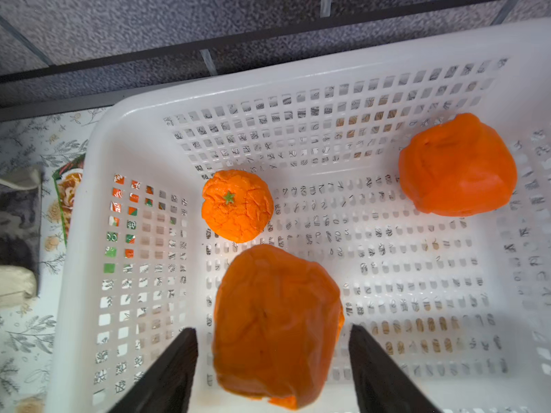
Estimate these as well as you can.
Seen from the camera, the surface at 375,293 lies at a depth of 21.6 centimeters.
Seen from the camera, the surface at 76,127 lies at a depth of 30.6 centimeters.
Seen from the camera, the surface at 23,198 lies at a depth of 27.8 centimeters.
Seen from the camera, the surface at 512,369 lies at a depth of 19.4 centimeters.
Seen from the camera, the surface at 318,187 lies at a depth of 24.6 centimeters.
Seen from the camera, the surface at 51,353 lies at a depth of 23.8 centimeters.
